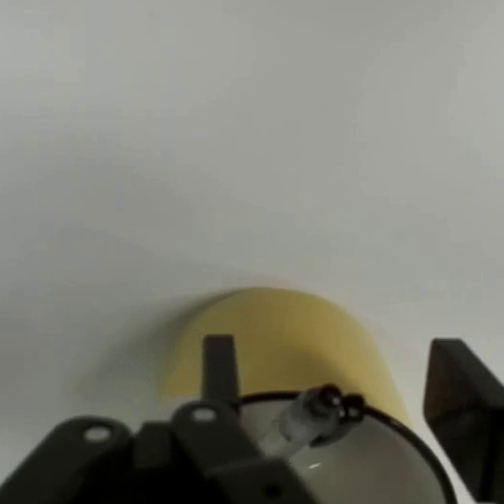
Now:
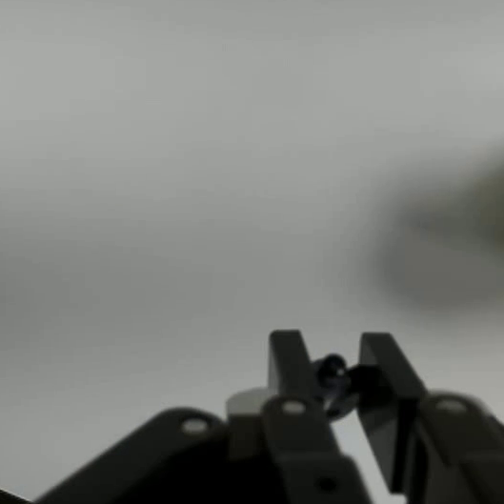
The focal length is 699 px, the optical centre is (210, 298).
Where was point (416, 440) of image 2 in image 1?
on the gripper
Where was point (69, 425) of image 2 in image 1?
out of view
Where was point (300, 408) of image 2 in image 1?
on the gripper
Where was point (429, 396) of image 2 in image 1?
on the gripper
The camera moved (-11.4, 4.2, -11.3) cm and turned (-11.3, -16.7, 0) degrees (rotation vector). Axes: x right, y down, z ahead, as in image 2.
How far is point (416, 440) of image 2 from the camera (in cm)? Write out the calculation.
Match in image 1: it moves with the camera, so can't triangulate
Depth ≈ 12.4 cm
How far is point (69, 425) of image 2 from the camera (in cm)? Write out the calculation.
Match in image 1: out of view, so can't triangulate
Depth ≈ 63.5 cm
